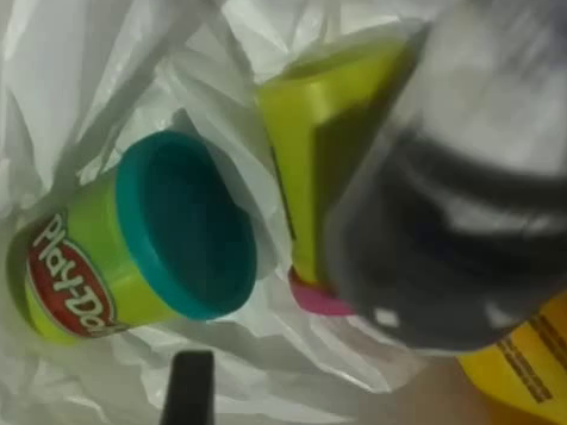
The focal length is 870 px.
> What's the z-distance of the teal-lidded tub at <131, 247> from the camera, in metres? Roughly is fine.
Looks like 0.21 m.
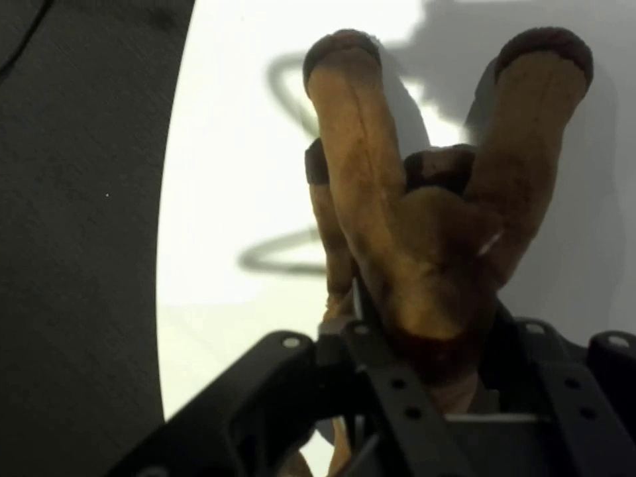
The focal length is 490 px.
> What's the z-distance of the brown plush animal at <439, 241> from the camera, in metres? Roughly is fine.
Looks like 0.12 m.
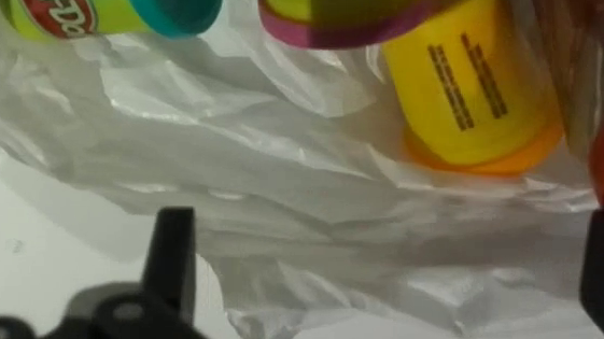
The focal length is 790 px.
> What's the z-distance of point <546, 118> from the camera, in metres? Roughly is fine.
Looks like 0.24 m.
